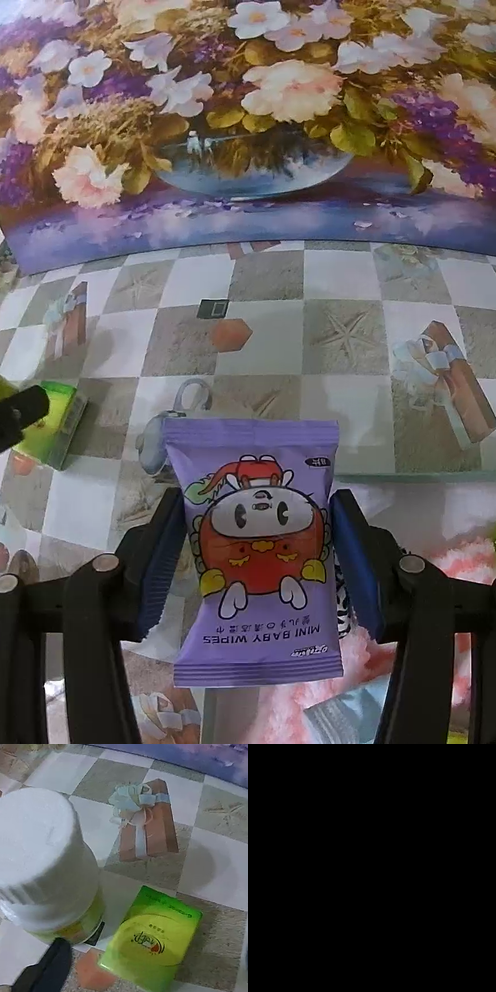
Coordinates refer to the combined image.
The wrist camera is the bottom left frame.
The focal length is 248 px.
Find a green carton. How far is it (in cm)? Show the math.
Location: (155, 945)
Edges: (120, 924), (184, 957)
Size in pixels = √((184 - 120)² + (957 - 924)²) = 72 px
Real size ≈ 4.6 cm
Distance from the camera = focal length × real size / size in pixels = 248 × 4.6 / 72 = 15.8 cm
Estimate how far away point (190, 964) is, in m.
0.170
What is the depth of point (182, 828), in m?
0.223
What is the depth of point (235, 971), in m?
0.171
